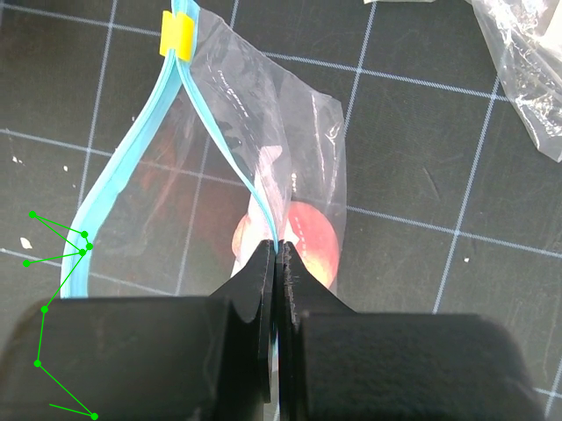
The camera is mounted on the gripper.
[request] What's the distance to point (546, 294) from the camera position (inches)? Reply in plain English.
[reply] Point (546, 294) sits 10.5 inches from the camera.
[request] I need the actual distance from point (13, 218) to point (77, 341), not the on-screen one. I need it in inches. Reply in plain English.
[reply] Point (77, 341) lies at a distance from point (13, 218) of about 14.2 inches.
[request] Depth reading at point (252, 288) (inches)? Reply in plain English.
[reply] The camera depth at point (252, 288) is 3.6 inches.
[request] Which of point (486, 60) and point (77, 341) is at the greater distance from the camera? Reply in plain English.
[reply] Between point (486, 60) and point (77, 341), the object deeper in the scene is point (486, 60).
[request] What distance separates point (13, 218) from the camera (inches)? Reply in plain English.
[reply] Point (13, 218) is at a depth of 12.3 inches.
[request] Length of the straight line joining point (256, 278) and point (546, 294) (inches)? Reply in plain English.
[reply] A straight line from point (256, 278) to point (546, 294) would be 10.9 inches long.
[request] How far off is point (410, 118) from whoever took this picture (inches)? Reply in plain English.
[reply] Point (410, 118) has a depth from the camera of 10.6 inches.
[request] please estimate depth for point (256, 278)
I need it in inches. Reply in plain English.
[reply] Judging by eye, point (256, 278) is 3.9 inches from the camera.
